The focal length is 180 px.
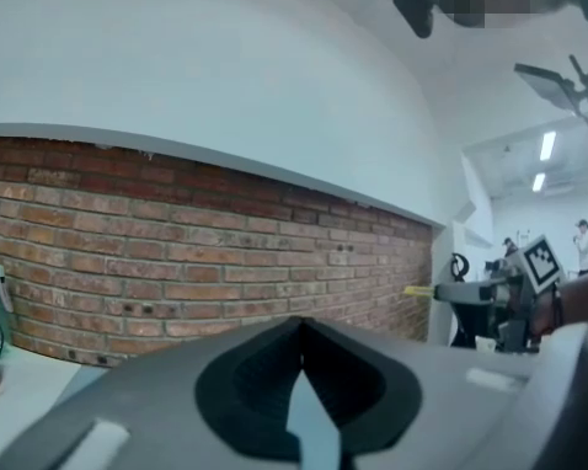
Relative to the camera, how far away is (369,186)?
733 millimetres

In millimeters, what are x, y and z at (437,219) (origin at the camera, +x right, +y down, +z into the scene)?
(1026, -105, 1138)

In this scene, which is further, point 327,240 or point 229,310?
point 327,240

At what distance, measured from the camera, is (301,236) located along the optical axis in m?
0.715

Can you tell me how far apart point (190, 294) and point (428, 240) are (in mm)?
1644

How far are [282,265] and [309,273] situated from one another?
4.86 inches

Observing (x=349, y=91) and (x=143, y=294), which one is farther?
(x=349, y=91)

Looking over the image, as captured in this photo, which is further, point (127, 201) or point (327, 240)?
point (327, 240)

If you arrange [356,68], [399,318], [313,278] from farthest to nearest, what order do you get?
[399,318], [356,68], [313,278]

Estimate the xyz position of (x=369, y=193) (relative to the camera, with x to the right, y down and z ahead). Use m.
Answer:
(0.313, -0.171, 0.730)

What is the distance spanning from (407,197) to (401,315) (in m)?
0.751

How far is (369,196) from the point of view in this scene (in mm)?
733

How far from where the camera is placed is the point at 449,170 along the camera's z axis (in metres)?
1.277

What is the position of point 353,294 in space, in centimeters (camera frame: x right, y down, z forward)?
(28.0, 28.3, 83.9)

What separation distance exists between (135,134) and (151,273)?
14.57 inches

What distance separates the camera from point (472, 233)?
2.004 meters

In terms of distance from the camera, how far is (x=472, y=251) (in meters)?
2.388

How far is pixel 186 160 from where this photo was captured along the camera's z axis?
0.515 metres

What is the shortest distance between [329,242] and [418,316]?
1072 millimetres

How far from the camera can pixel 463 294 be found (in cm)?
19.7

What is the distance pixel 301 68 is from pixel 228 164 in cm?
52.3

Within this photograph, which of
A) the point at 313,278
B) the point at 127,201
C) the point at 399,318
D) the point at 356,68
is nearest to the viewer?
the point at 127,201

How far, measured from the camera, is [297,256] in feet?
2.286
